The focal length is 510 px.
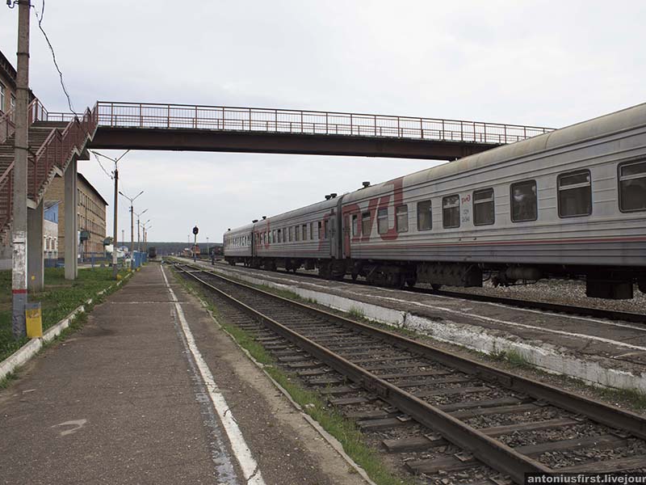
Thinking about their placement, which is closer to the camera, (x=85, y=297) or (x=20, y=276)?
(x=20, y=276)

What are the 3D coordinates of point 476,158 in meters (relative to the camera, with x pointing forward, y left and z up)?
(11.90, -3.60, 1.95)

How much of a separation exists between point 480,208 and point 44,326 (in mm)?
9406

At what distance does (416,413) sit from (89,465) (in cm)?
284

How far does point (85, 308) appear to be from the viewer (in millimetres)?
13830

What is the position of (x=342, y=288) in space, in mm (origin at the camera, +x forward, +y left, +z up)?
(16929, -658, -1510)

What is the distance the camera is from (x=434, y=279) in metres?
14.2

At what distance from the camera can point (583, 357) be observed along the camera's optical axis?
598cm

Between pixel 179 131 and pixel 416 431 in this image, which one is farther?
pixel 179 131

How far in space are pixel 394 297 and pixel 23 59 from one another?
9.55 m

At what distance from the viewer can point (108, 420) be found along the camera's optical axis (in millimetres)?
4932

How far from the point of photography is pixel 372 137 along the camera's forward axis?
88.5 feet

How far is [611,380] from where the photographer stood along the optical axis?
548cm

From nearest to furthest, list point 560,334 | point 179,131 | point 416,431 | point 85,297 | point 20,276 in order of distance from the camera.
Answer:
1. point 416,431
2. point 560,334
3. point 20,276
4. point 85,297
5. point 179,131

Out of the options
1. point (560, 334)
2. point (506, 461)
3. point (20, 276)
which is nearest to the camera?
point (506, 461)

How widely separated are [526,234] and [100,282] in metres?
20.2

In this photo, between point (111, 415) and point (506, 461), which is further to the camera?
point (111, 415)

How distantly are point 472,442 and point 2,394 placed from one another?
5.27 metres

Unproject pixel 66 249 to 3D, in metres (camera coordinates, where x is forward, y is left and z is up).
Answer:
(24.53, 12.18, -0.33)

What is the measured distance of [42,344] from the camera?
869cm

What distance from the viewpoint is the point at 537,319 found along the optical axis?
8.87 m

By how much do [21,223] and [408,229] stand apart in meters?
9.52

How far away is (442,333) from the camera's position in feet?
29.2
